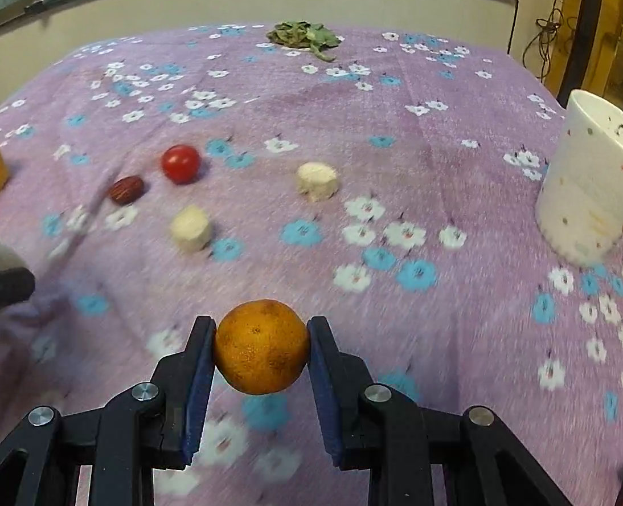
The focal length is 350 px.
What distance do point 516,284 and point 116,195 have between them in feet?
0.933

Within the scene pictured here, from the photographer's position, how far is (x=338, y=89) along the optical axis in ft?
1.169

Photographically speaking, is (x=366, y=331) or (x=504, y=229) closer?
(x=366, y=331)

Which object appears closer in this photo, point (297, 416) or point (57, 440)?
point (57, 440)

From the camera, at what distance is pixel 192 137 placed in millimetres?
280

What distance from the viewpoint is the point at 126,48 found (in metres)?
0.468

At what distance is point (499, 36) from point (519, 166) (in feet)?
3.770

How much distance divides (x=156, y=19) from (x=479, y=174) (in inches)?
51.37

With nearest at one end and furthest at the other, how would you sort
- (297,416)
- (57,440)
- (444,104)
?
(57,440) → (297,416) → (444,104)

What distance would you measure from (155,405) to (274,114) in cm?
29.7

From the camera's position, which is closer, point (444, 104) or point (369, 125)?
point (369, 125)

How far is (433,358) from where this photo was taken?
0.564ft

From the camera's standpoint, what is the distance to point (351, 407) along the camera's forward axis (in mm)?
75

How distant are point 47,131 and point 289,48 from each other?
0.355 meters

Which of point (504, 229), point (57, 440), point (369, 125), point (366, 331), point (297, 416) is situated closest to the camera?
point (57, 440)

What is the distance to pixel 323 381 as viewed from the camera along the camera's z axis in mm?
87

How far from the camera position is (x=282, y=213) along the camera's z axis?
232 mm

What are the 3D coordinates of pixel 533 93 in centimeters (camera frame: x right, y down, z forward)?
(33.4, -22.1, 39.6)

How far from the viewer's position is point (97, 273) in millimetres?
193

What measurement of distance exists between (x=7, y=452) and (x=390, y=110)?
37.2 centimetres

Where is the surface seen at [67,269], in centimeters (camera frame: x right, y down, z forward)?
(-16.1, 1.3, 19.2)

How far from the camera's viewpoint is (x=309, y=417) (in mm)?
151

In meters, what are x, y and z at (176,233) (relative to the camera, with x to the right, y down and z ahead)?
(-0.081, -0.011, 0.199)
